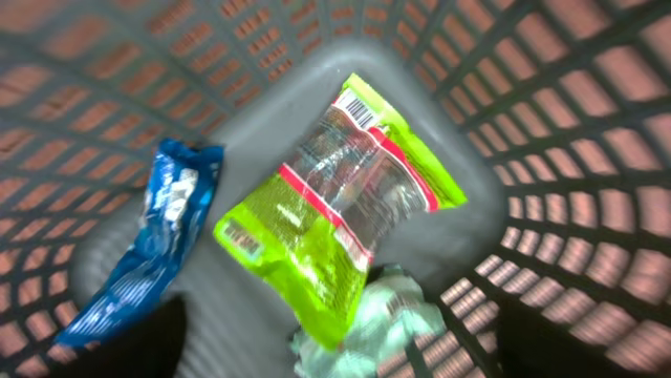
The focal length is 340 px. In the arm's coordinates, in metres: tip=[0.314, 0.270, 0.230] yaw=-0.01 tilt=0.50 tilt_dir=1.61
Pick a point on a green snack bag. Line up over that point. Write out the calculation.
Green snack bag: pixel (336, 200)
Spot straight below the gripper: (341, 242)
Offset right in the image ~ -0.004 m
Offset up in the image ~ 0.034 m
Image right, in the arm's axes = (cos(yaw), sin(yaw)) = (cos(-0.01), sin(-0.01)) = (1.000, -0.010)
Image up, in the arm's axes = (-sin(yaw), cos(yaw)) = (0.010, 1.000)
Move = offset right * image right + offset up * image up = -0.004 * (1.000, -0.010) + 0.034 * (0.010, 1.000) = (-0.004, 0.034) m
Goal = tip + move = (0.314, 0.270) + (-0.004, 0.034) = (0.310, 0.304) m
Length of the move = sqrt((-0.004)**2 + 0.034**2) = 0.034 m
Lined up before moving (within 0.02 m)? 0.034 >= 0.02, so no
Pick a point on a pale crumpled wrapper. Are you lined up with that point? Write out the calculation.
Pale crumpled wrapper: pixel (393, 320)
Spot straight below the gripper: (341, 242)
Offset right in the image ~ 0.039 m
Offset up in the image ~ -0.054 m
Image right, in the arm's axes = (cos(yaw), sin(yaw)) = (cos(-0.01), sin(-0.01)) = (1.000, -0.010)
Image up, in the arm's axes = (-sin(yaw), cos(yaw)) = (0.010, 1.000)
Move = offset right * image right + offset up * image up = 0.039 * (1.000, -0.010) + (-0.054) * (0.010, 1.000) = (0.038, -0.054) m
Goal = tip + move = (0.314, 0.270) + (0.038, -0.054) = (0.352, 0.216) m
Length of the move = sqrt(0.038**2 + (-0.054)**2) = 0.066 m
Lined up (within 0.02 m)? 0.066 >= 0.02, so no
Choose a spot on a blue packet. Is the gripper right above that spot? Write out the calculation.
Blue packet: pixel (147, 252)
Spot straight below the gripper: (341, 242)
Offset right in the image ~ -0.167 m
Offset up in the image ~ -0.013 m
Image right, in the arm's axes = (cos(yaw), sin(yaw)) = (cos(-0.01), sin(-0.01)) = (1.000, -0.010)
Image up, in the arm's axes = (-sin(yaw), cos(yaw)) = (0.010, 1.000)
Move = offset right * image right + offset up * image up = -0.167 * (1.000, -0.010) + (-0.013) * (0.010, 1.000) = (-0.167, -0.011) m
Goal = tip + move = (0.314, 0.270) + (-0.167, -0.011) = (0.147, 0.259) m
Length of the move = sqrt((-0.167)**2 + (-0.011)**2) = 0.167 m
Lined up (within 0.02 m)? 0.167 >= 0.02, so no
